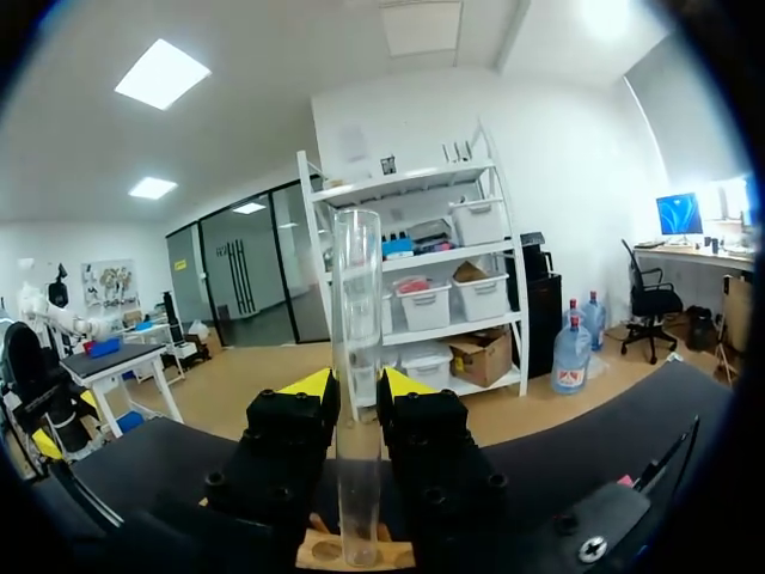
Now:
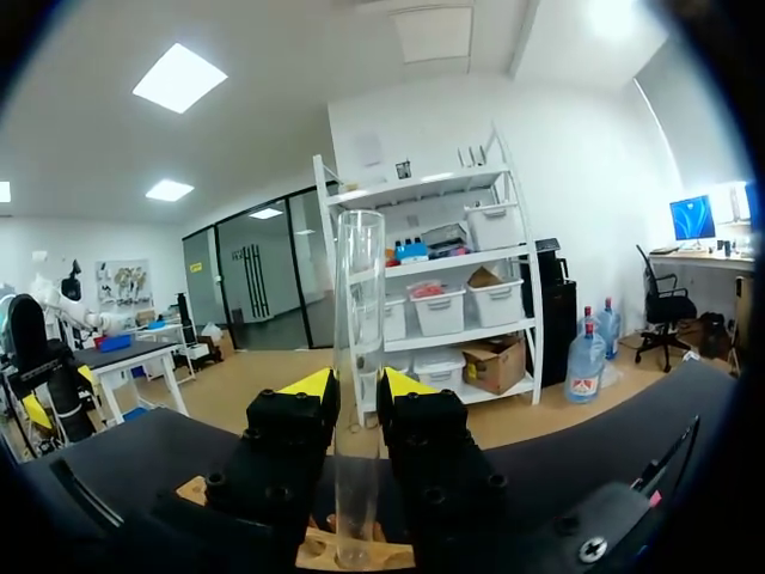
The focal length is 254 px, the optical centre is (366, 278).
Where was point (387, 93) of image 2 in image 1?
[372, 87]
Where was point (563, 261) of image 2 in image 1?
[548, 254]
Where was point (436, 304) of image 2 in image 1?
[422, 299]
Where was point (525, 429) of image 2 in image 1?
[513, 420]
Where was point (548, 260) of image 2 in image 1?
[533, 253]
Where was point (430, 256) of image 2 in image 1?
[415, 251]
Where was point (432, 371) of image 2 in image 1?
[419, 365]
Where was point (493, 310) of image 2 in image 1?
[478, 304]
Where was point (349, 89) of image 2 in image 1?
[334, 82]
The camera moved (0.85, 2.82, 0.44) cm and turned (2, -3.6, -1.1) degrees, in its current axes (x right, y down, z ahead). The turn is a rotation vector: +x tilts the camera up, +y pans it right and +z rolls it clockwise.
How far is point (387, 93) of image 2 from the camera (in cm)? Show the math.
Same point in image 1: (372, 87)
Lens distortion: too large to triangulate
Depth by eye ≈ 175.5 cm
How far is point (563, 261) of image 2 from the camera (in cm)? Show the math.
Same point in image 1: (548, 254)
Lens distortion: too large to triangulate
Depth by eye ≈ 137.4 cm
